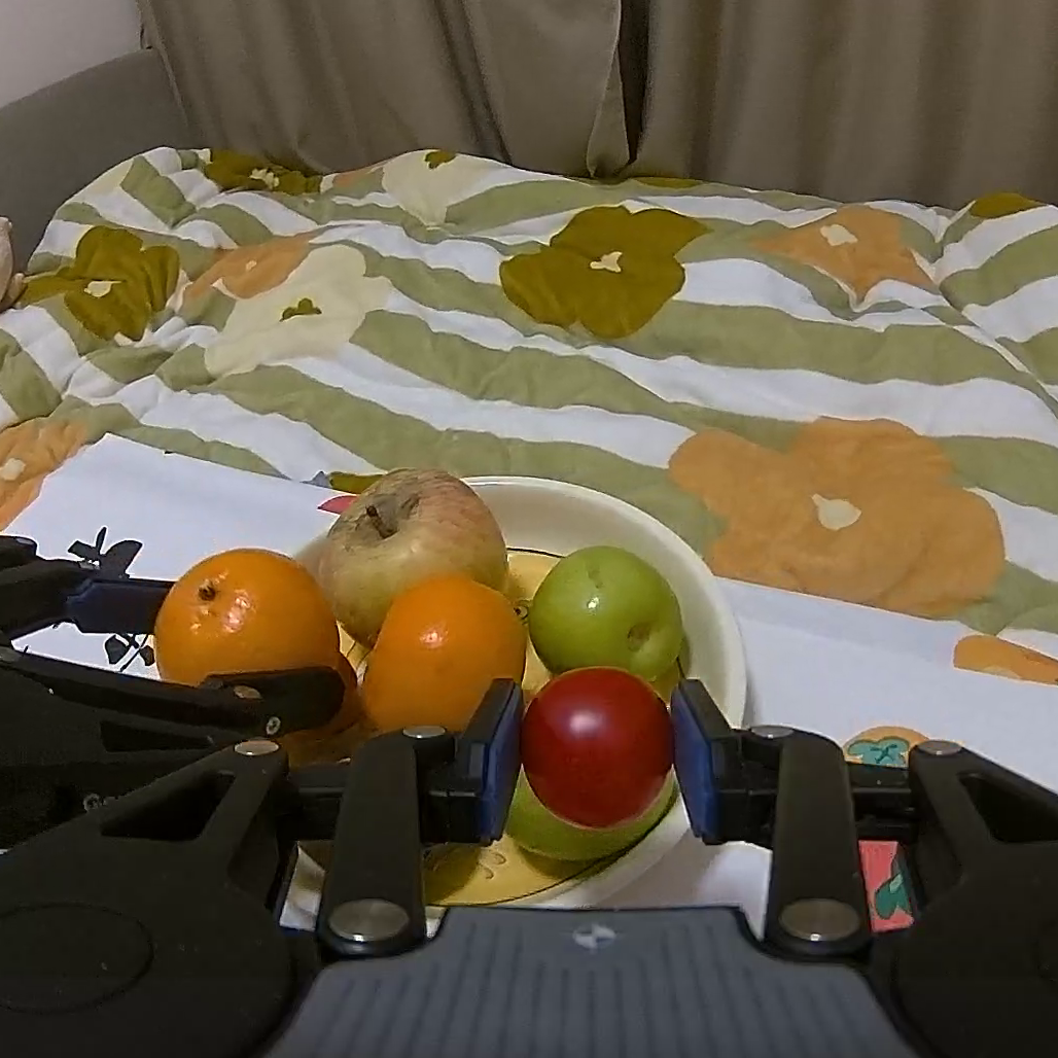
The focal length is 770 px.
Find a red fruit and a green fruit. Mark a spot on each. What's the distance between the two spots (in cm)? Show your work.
Red fruit: pixel (596, 748), depth ≈ 12.8 cm
Green fruit: pixel (606, 609), depth ≈ 25.8 cm
Gap across the image ≈ 1.0 cm
Depth gap = 25.8 - 12.8 = 13.0 cm
Total distance = √(gap across the image² + depth gap²) = √(1.0² + 13.0²) = 13.0 cm
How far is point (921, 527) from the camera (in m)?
0.569
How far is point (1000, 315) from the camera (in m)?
0.825
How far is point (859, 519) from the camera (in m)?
0.588
